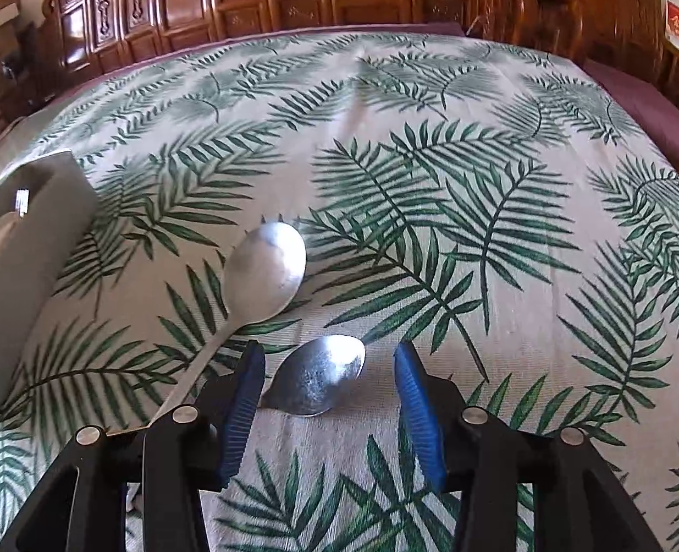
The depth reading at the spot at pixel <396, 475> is 10.7 centimeters.
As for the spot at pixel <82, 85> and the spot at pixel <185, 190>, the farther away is the spot at pixel <82, 85>.
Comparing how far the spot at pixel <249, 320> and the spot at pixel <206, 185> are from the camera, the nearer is the spot at pixel <249, 320>.
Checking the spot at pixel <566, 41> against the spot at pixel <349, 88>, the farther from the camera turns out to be the spot at pixel <566, 41>.
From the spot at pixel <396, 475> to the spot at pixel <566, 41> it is 78.2 centimeters.
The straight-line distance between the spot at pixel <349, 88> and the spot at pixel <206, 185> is 17.2 centimeters.
